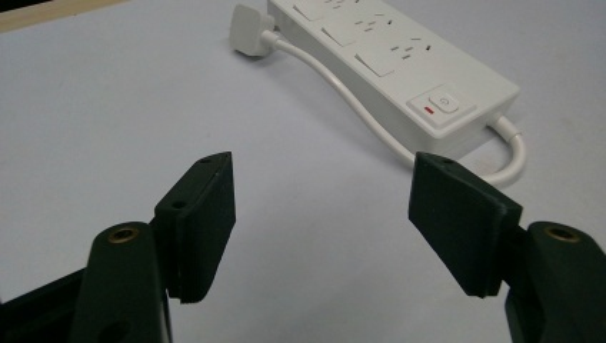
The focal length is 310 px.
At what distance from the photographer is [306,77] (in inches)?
10.17

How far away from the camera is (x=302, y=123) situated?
0.748 feet

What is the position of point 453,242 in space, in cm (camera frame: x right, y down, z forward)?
(4.2, 2.0, 8.7)

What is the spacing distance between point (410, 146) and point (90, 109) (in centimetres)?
23.8

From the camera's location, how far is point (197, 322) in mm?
150

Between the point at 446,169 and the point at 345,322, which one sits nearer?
the point at 446,169

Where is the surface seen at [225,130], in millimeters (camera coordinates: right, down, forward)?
(-56, -30, 223)

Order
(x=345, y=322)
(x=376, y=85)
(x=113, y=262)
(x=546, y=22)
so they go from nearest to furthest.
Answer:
(x=113, y=262)
(x=345, y=322)
(x=376, y=85)
(x=546, y=22)

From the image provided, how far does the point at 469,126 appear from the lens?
200 millimetres

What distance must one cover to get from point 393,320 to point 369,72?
162 mm

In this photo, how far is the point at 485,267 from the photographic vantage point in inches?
3.01

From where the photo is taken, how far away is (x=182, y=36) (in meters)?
0.293

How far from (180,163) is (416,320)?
167 mm

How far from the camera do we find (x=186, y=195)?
0.256 feet

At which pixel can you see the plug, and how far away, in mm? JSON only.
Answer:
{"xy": [250, 20], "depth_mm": 253}

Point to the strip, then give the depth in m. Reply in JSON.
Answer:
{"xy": [399, 65], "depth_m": 0.226}

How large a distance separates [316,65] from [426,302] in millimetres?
165

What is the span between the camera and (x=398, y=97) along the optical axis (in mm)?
207
